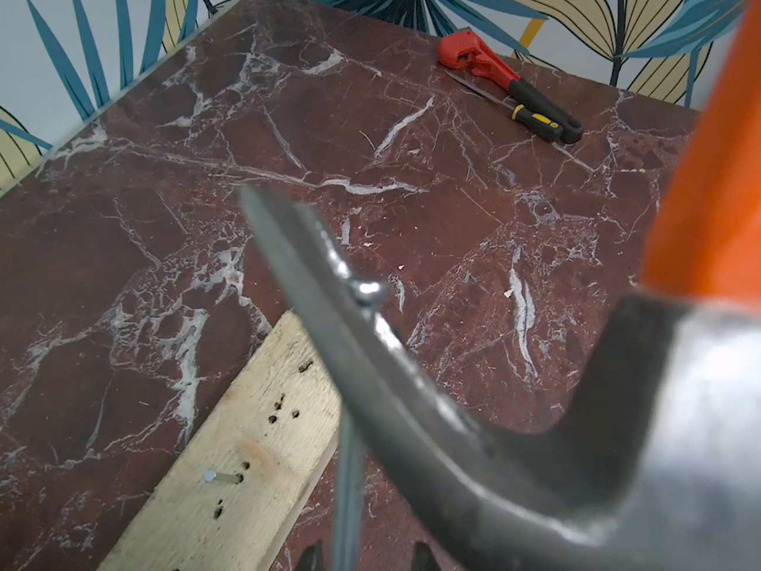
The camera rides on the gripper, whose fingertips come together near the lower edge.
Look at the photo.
(1) Can you see if the plank at (217, 519) is left of the fingertips? Return a boolean.
Solution: True
(2) left or right of the gripper, the nail at (224, 478)?
Solution: Left
(3) The plank at (217, 519): how far in front of the fingers, along the direction the hand points? A rough figure will do.
Solution: 10cm
(4) how far in front of the tool tip is the nail at (224, 478), along the approach
A rough figure will do.
Solution: 12cm
